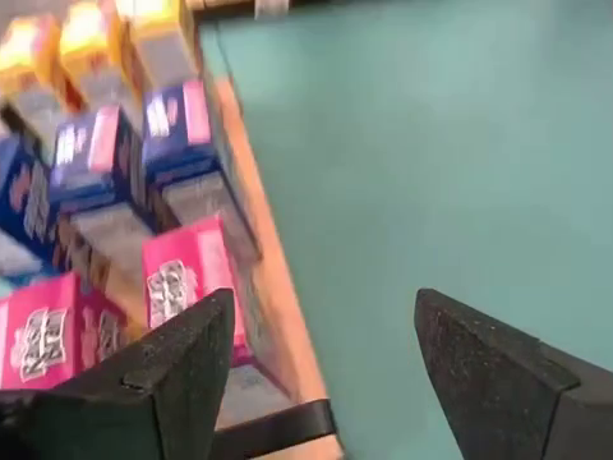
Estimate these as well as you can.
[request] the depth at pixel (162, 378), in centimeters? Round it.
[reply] approx. 6 cm
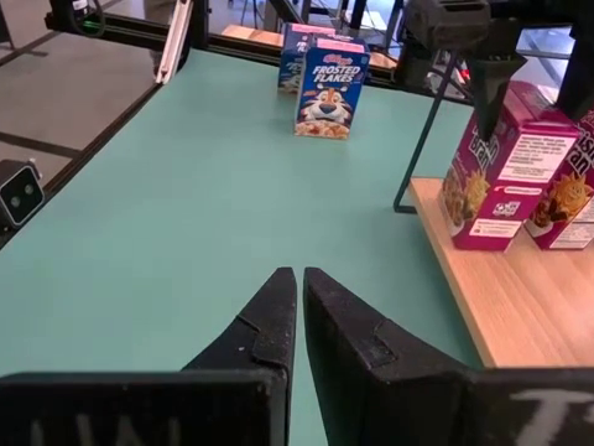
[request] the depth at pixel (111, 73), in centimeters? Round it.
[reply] approx. 243 cm
